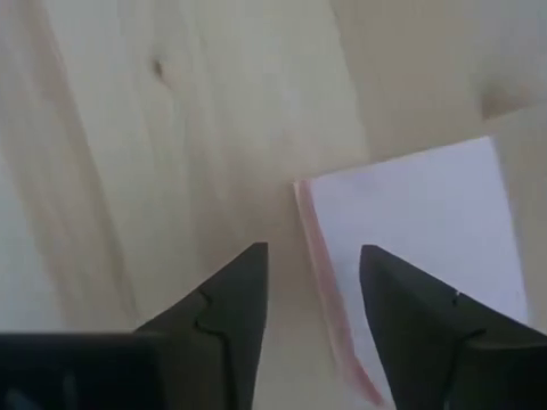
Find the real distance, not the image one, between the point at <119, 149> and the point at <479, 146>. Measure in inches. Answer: 5.2 inches
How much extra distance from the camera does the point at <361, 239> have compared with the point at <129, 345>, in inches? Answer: 3.9 inches
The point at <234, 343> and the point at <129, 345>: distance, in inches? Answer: 1.2 inches
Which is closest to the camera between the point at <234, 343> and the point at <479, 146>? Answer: the point at <234, 343>
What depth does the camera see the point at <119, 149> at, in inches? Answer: 5.1 inches
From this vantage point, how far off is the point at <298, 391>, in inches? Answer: 5.3 inches
